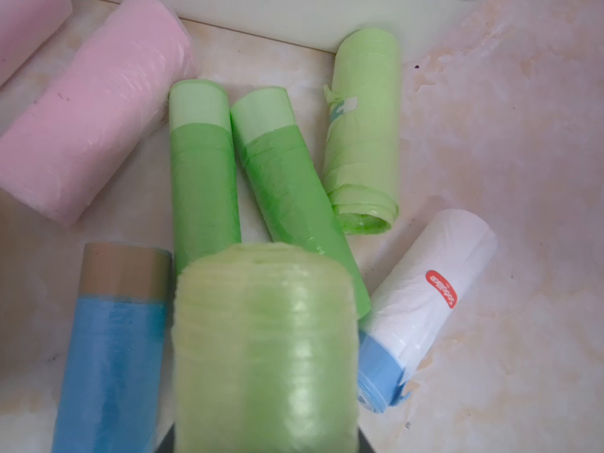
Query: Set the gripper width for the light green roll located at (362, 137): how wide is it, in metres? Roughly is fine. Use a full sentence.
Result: The light green roll located at (362, 137) has a width of 0.05 metres.
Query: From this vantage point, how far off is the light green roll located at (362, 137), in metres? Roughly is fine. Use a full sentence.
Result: The distance from the camera to the light green roll located at (362, 137) is 0.19 metres.
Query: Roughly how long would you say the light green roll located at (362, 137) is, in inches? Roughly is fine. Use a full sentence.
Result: The maximum extent of the light green roll located at (362, 137) is roughly 5 inches.
